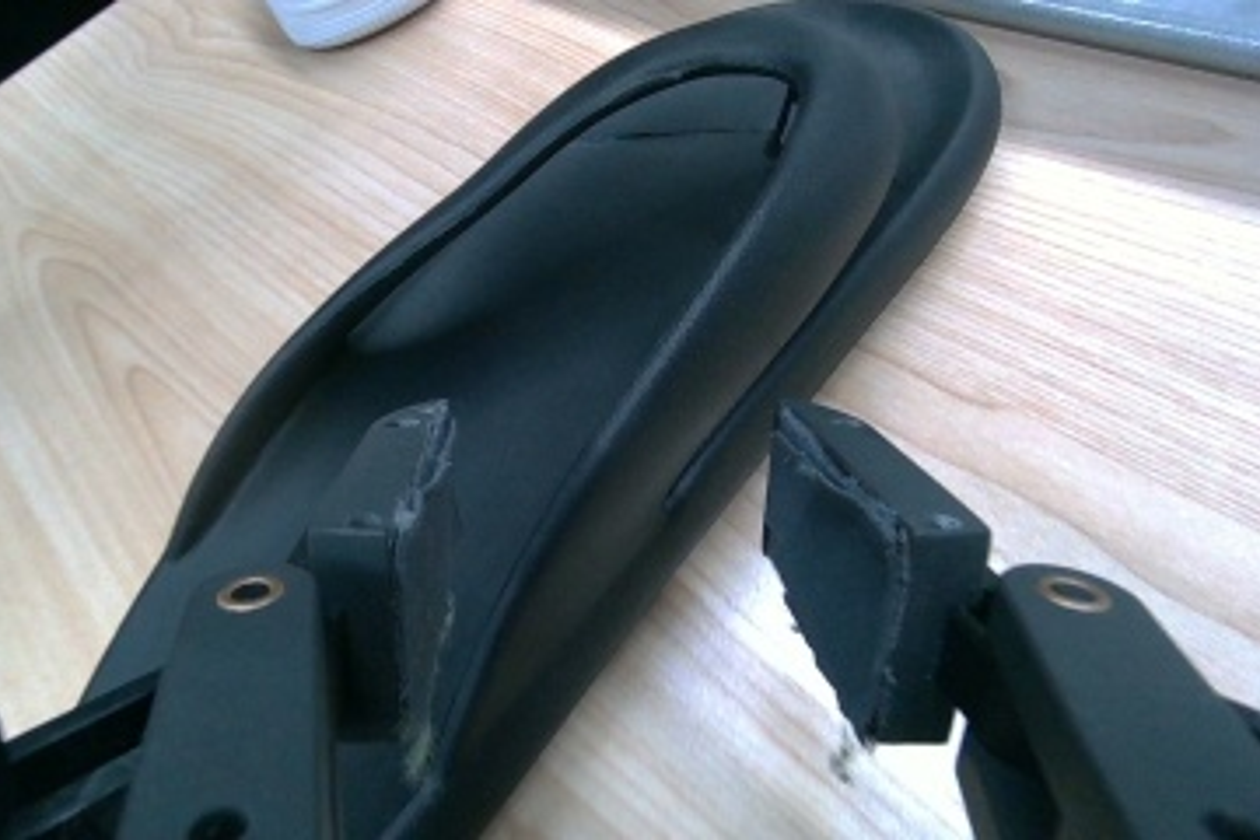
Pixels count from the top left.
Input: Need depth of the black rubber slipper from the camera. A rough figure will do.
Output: 187 mm.
